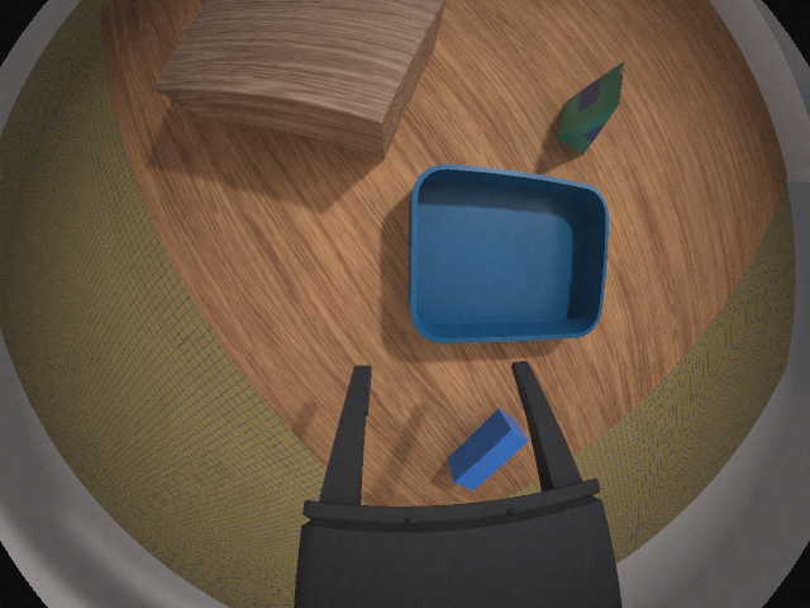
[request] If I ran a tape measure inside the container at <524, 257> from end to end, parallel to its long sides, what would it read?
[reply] 137 mm
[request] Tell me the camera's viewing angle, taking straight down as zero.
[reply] 12°
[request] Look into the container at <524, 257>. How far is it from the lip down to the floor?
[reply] 32 mm
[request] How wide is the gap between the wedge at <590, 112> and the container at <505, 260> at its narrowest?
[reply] 40 mm
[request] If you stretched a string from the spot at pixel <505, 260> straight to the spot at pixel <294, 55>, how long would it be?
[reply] 195 mm
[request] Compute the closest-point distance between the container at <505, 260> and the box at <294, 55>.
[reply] 29 mm
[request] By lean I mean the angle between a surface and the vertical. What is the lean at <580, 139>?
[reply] 0°
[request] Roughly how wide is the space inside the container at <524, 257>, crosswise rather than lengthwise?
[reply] 104 mm
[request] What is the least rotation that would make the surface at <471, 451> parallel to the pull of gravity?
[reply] 0°
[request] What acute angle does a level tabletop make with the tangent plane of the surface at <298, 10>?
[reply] 0°
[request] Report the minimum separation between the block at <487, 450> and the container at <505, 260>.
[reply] 75 mm
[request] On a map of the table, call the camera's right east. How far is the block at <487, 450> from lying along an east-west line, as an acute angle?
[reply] 52°
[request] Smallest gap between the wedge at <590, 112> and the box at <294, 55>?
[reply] 118 mm
